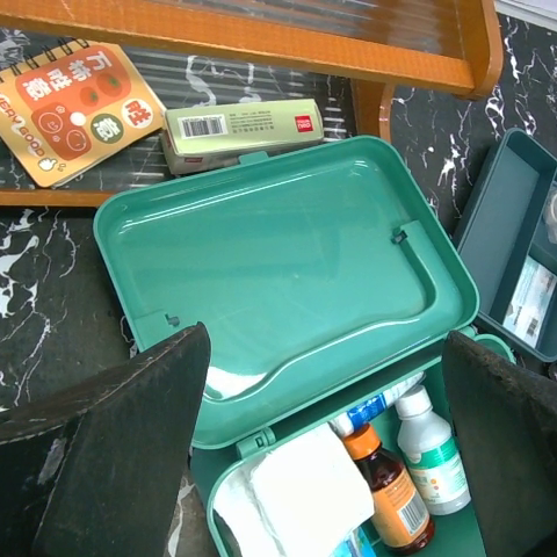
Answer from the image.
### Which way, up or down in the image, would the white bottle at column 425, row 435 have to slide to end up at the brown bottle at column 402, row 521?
Down

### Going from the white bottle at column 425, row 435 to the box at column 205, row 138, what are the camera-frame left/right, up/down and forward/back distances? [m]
Left by 0.163 m, up by 0.223 m, back by 0.049 m

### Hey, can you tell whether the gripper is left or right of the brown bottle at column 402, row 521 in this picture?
Left

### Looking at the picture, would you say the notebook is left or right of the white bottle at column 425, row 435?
Left

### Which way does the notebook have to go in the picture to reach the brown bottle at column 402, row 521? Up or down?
Down

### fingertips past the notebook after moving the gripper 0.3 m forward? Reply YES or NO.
YES

